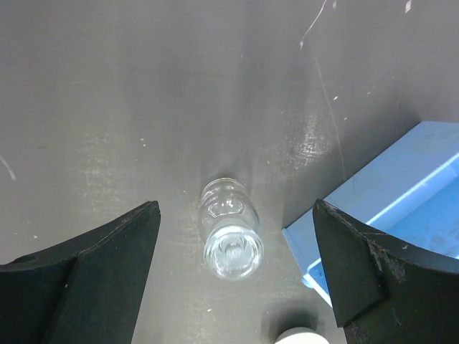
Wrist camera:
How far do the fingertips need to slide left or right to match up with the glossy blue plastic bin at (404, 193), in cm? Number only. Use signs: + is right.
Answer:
12.0
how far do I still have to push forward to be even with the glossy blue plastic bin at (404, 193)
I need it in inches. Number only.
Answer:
1.4
